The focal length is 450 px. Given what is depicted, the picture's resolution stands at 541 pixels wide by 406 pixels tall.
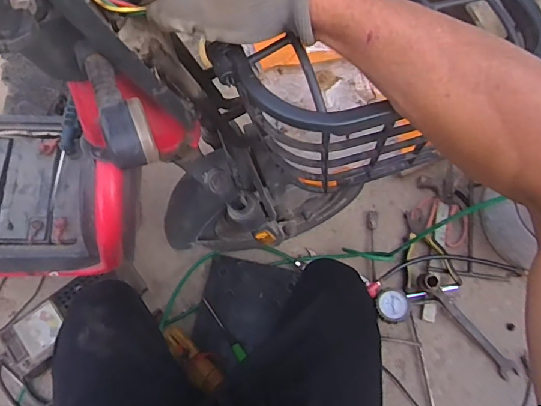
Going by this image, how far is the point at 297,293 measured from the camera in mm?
969

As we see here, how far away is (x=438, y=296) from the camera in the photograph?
998 mm

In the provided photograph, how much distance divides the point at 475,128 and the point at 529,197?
64mm

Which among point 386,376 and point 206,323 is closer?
point 206,323

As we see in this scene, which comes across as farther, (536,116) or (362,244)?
(362,244)

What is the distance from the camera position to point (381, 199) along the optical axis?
1055mm

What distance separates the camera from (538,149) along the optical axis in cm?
29.5

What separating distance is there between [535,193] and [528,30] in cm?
18.4

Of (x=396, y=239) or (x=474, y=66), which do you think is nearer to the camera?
(x=474, y=66)

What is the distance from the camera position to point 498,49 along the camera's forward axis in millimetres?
296

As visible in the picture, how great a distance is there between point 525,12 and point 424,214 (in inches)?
28.34

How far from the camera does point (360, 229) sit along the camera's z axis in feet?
3.512

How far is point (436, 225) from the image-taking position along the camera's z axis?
1090 millimetres

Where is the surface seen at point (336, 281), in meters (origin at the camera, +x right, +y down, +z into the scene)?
(0.143, 0.171, 0.983)

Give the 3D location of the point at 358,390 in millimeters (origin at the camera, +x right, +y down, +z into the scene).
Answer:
(185, 391, 952)

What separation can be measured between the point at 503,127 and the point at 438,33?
0.073 meters

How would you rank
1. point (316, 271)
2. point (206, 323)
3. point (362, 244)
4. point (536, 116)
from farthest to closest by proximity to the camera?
point (362, 244) > point (316, 271) > point (206, 323) > point (536, 116)

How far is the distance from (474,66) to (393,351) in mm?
812

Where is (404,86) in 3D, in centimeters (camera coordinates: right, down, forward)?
(9.2, -8.0, 31.3)

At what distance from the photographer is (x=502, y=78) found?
0.962 feet

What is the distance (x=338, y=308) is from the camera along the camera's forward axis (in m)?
0.981

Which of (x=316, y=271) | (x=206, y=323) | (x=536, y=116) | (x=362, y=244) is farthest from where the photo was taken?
(x=362, y=244)
